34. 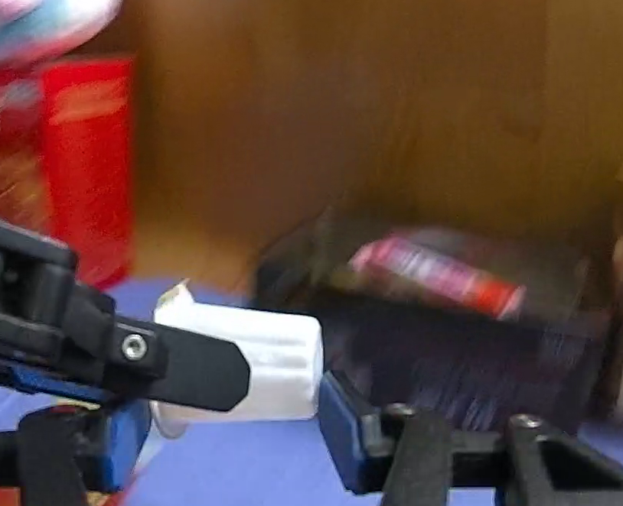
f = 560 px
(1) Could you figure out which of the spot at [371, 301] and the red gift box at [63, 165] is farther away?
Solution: The red gift box at [63, 165].
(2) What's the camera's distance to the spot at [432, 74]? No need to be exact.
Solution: 381 mm.
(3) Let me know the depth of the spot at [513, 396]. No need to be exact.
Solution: 284 mm.
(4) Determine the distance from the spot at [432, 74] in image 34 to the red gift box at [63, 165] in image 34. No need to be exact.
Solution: 273 mm.
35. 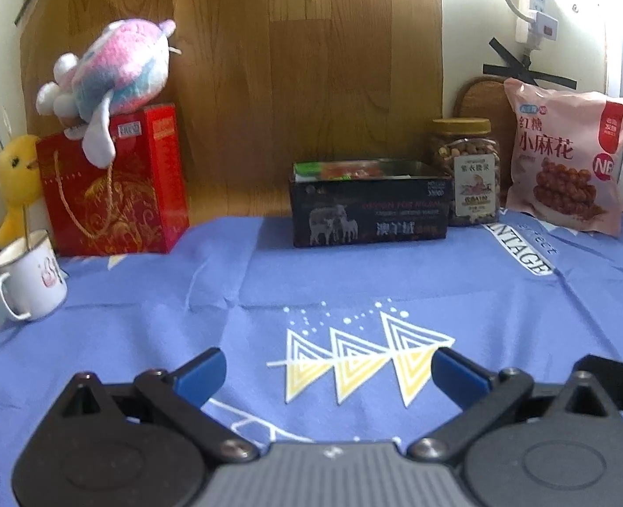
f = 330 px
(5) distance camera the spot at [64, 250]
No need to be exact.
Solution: 397 mm.
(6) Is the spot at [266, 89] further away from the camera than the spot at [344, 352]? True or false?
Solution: True.
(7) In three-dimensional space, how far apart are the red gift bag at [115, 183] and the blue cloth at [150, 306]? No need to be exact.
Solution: 186 mm.
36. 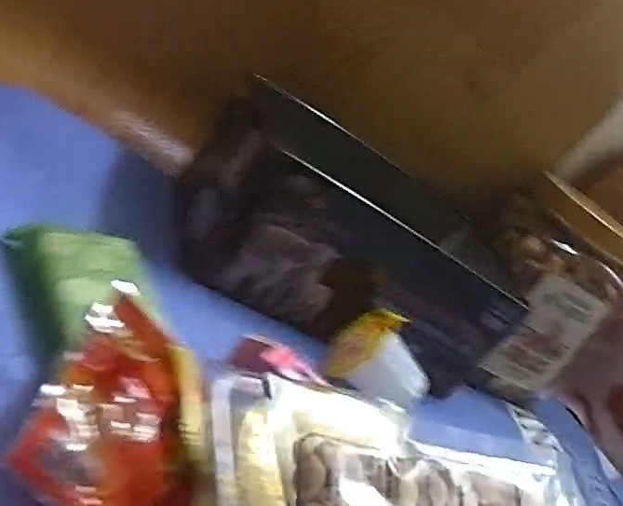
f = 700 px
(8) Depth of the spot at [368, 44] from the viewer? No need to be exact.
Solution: 443 mm.
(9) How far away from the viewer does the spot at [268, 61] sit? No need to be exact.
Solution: 441 mm.
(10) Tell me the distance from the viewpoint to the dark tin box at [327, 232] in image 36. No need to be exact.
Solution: 352 mm.
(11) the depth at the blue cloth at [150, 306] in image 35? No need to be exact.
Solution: 293 mm.
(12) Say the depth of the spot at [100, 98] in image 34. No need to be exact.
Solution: 409 mm.
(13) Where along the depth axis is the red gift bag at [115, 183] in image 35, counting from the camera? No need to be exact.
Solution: 362 mm.
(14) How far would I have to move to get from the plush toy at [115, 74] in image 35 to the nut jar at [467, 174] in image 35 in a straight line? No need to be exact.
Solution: 466 mm.
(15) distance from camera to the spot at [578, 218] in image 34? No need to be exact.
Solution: 380 mm.
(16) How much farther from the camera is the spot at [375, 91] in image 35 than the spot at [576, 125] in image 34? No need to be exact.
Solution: 85 mm.
